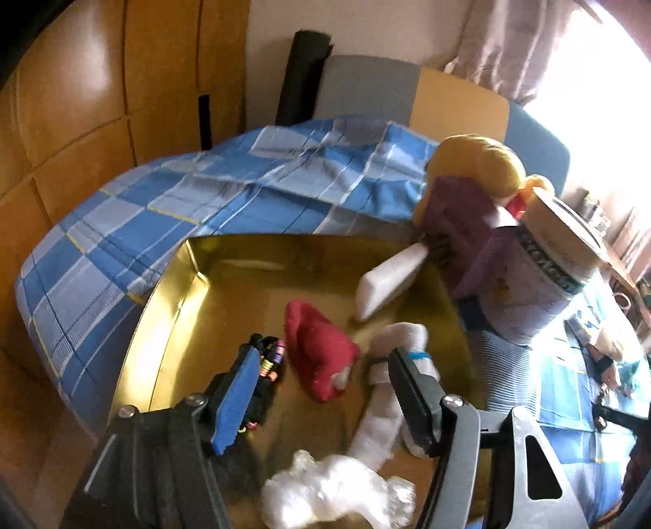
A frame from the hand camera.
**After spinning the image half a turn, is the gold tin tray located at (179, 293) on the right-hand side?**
yes

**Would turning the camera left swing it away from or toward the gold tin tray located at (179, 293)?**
toward

